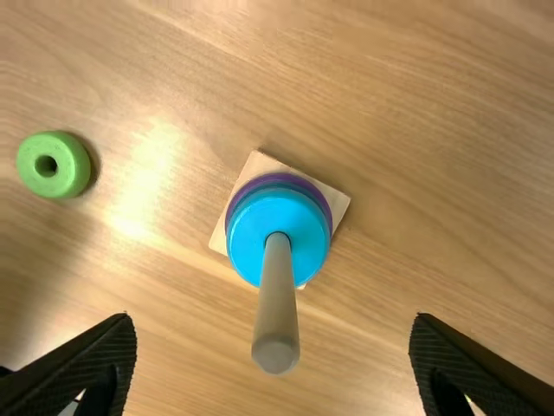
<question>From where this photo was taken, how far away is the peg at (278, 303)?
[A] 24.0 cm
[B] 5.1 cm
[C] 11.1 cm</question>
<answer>[C]</answer>
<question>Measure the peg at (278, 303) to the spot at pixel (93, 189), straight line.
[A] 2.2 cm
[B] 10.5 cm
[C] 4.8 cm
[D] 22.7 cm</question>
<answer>[D]</answer>
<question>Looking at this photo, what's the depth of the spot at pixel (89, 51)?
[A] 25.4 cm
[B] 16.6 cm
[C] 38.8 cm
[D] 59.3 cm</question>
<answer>[A]</answer>
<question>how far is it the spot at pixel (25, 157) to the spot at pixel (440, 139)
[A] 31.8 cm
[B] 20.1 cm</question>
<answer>[A]</answer>
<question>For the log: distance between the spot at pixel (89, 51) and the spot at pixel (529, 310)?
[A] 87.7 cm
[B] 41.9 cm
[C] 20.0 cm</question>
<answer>[B]</answer>
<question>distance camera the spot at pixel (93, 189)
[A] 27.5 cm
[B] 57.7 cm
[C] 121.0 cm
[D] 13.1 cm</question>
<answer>[A]</answer>
